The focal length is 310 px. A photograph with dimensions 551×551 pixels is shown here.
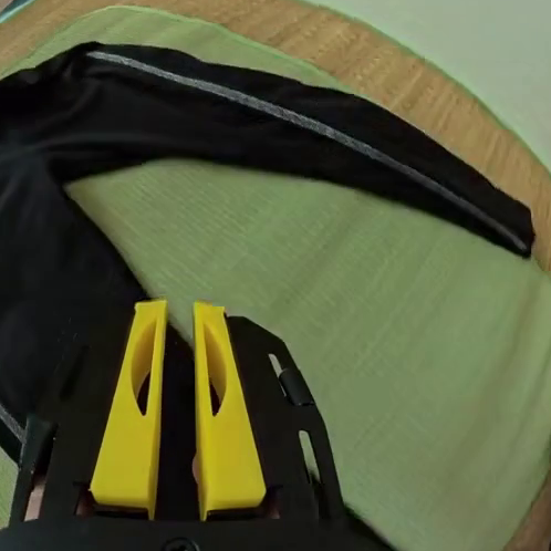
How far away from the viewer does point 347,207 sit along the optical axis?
31.0 cm

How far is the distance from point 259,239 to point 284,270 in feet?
0.119

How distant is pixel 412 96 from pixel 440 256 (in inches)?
9.50

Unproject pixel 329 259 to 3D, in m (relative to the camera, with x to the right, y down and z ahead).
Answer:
(0.049, -0.015, 0.287)

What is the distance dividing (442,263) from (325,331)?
0.150 m

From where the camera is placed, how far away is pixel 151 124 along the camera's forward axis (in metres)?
0.298

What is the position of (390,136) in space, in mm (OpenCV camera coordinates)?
(138, -157, 339)

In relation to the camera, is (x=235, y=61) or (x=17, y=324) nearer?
(x=17, y=324)

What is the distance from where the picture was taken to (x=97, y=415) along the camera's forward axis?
6.1 centimetres

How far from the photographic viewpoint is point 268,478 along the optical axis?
0.060 meters

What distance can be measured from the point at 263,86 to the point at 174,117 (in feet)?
0.370

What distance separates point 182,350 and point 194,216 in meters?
0.125

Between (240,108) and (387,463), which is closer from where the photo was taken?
(387,463)

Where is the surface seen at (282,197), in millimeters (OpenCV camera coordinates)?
(9, -75, 301)

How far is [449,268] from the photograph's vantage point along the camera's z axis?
30.8cm

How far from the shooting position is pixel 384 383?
257mm

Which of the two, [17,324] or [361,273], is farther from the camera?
[361,273]

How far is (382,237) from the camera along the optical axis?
1.000 ft

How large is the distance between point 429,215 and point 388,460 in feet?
0.798

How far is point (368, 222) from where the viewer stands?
30.8 centimetres

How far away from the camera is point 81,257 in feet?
0.764
